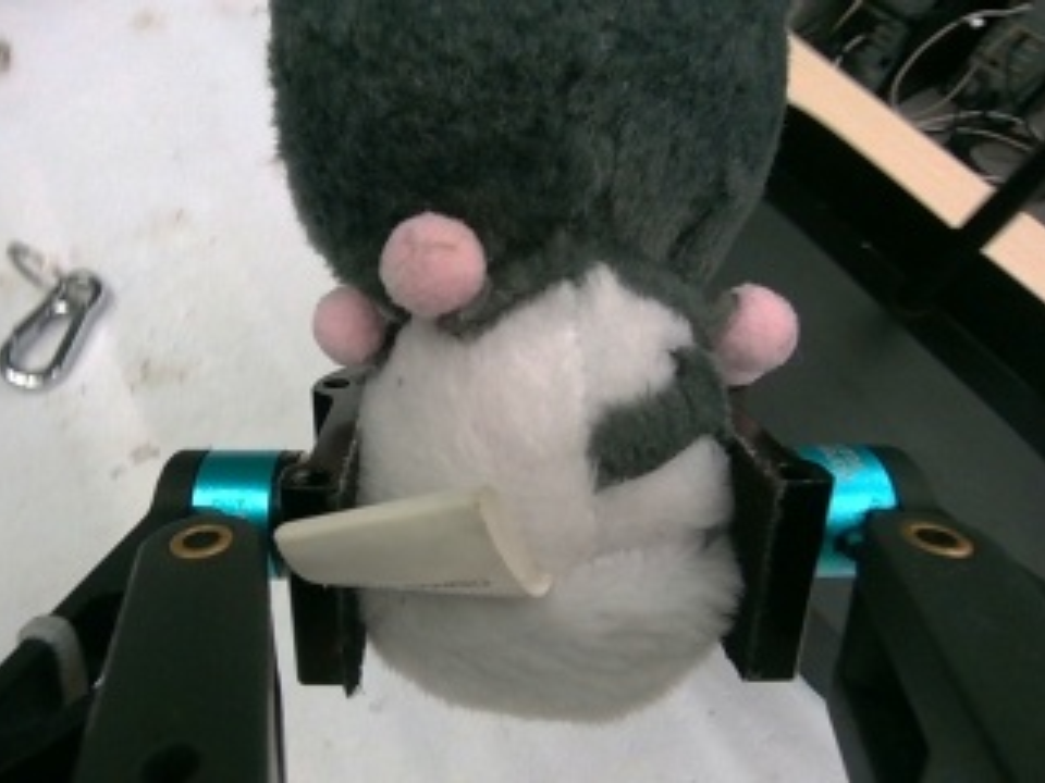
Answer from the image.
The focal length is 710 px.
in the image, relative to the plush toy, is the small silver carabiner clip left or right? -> left
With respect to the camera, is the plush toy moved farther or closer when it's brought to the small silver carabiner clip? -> farther
